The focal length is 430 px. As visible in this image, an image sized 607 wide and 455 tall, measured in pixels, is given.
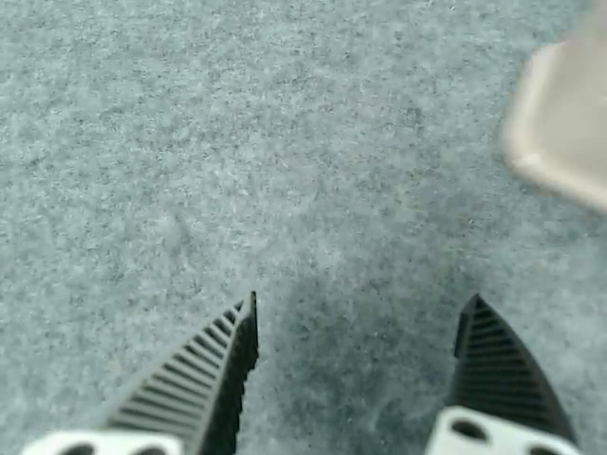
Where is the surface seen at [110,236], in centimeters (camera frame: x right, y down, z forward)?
(-7.7, 0.3, 17.4)

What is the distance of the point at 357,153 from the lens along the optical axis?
0.609 ft

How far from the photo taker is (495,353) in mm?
93

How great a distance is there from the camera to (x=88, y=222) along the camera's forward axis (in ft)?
0.58

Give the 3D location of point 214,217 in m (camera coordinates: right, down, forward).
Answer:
(-0.036, -0.005, 0.176)

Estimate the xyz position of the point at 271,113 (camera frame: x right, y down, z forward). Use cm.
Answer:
(-1.4, -5.3, 19.5)

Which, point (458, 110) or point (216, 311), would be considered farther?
point (458, 110)

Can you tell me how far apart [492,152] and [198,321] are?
140mm

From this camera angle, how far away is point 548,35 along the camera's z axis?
208 mm

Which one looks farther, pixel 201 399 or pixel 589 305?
pixel 589 305

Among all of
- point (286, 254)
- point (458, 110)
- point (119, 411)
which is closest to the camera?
point (119, 411)

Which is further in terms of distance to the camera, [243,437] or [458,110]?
[458,110]

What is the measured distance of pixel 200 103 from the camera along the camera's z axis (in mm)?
199

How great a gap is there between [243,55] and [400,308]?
0.14 m

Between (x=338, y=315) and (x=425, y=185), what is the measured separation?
66mm

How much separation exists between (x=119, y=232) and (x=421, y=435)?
13.6 cm

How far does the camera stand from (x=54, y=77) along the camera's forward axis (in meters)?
0.21

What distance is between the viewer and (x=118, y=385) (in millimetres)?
152

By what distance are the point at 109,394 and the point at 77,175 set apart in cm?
9.3

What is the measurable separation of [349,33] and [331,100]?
0.138ft

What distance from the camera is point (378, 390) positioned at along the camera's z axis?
149 millimetres

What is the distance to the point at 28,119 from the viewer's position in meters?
0.20

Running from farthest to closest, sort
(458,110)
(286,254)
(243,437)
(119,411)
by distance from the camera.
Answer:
(458,110) → (286,254) → (243,437) → (119,411)
